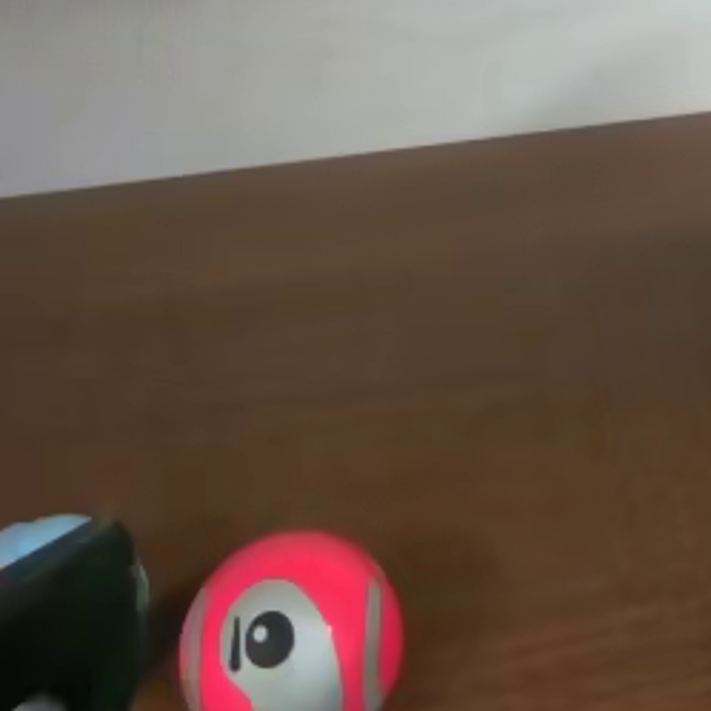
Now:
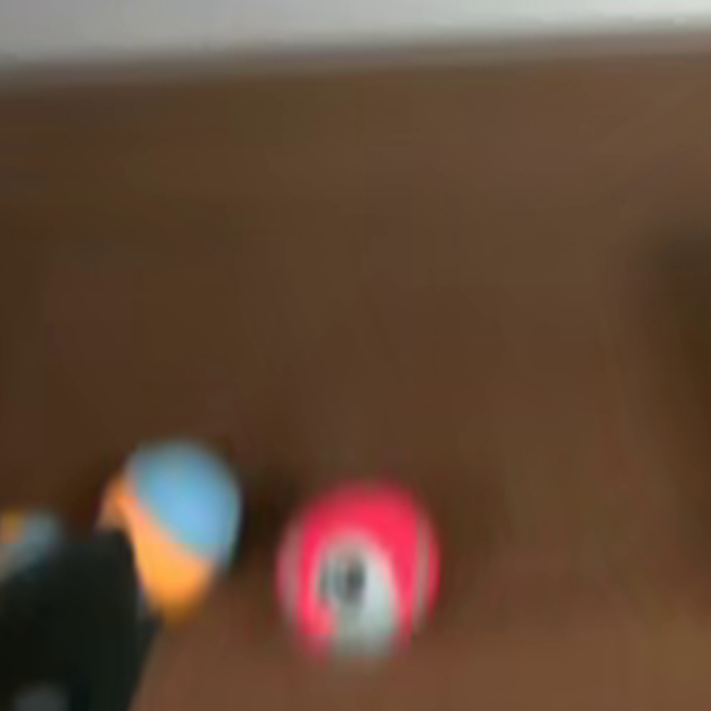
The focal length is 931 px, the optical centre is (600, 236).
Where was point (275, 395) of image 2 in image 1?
[215, 479]
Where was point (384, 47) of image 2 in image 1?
[363, 159]
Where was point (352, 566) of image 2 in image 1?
[274, 622]
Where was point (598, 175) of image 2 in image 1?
[594, 243]
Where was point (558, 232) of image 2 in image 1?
[552, 296]
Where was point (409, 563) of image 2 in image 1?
[356, 614]
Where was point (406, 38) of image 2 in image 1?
[387, 150]
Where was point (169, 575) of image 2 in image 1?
hidden
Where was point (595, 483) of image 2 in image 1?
[609, 542]
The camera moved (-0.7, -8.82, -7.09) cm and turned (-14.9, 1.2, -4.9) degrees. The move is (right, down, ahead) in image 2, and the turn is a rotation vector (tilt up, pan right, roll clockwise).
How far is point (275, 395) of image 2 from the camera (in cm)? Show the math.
Same point in image 1: (215, 479)
Lens distortion: small
Corrected for the turn = (215, 479) rotated by (14.9, -1.2, 4.9) degrees = (194, 199)
Parallax in y = 199 − 395 = -196 px
Pixels from centre = 199 − 236 = -37 px
Depth = (focal length × move down − pixels from centre × move ahead) ÷ parallax = (931 × (-8.82) − (-37) × (-7.09)) ÷ (-196) = (-8211.42 − 262.33) ÷ (-196) = -8473.75 ÷ (-196) = 43.2 cm
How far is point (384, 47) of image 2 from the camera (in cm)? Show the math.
Same point in image 1: (363, 159)
Lens distortion: small
Corrected for the turn = (363, 159) rotated by (14.9, -1.2, 4.9) degrees = (346, -120)
Parallax in y = -120 − 47 = -167 px
Pixels from centre = -120 − 236 = -356 px
Depth = (focal length × move down − pixels from centre × move ahead) ÷ parallax = (931 × (-8.82) − (-356) × (-7.09)) ÷ (-167) = (-8211.42 − 2524.04) ÷ (-167) = -10735.46 ÷ (-167) = 64.3 cm
